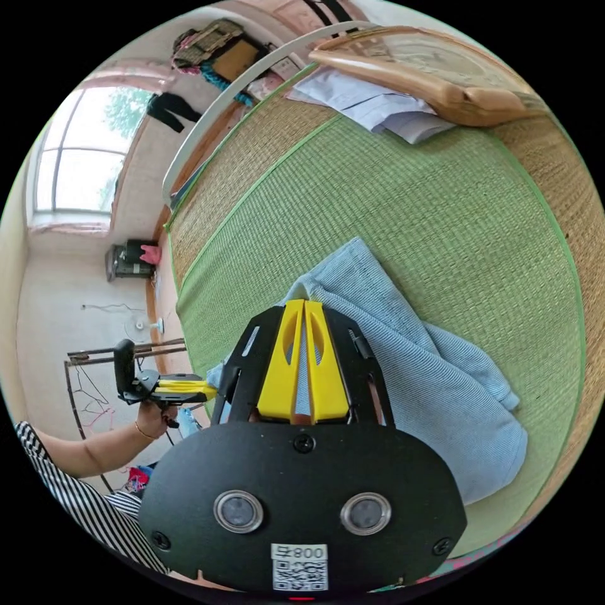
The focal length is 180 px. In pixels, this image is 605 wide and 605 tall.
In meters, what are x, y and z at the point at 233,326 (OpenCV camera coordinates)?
(-0.113, 0.031, 0.282)

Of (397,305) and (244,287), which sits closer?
(397,305)

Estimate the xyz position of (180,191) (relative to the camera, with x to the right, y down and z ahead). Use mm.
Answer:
(-405, -388, 435)

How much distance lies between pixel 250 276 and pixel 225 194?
20.7 centimetres

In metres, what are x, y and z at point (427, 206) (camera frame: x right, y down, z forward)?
(0.122, -0.098, 0.129)

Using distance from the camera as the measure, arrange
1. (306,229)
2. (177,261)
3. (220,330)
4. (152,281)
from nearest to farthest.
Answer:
(306,229) → (220,330) → (177,261) → (152,281)

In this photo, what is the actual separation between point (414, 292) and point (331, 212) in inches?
4.98

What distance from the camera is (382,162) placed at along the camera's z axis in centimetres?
14.6

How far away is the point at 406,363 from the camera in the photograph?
5.50 inches

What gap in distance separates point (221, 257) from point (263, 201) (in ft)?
0.421

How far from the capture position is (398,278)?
151mm

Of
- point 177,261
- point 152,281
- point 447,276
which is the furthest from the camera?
point 152,281

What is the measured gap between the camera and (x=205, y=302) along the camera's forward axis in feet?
1.092

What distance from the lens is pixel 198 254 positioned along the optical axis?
351mm

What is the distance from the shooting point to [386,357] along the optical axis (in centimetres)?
14.9

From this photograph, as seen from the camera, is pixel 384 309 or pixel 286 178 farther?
pixel 286 178

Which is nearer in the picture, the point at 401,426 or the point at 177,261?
the point at 401,426

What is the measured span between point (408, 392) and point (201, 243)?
449 mm

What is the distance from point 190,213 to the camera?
1.296 feet

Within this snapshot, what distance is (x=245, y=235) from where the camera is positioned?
265mm

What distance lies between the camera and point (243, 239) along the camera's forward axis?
0.875 ft

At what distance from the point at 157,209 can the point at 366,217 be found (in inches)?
137.23

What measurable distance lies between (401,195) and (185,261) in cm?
47.3
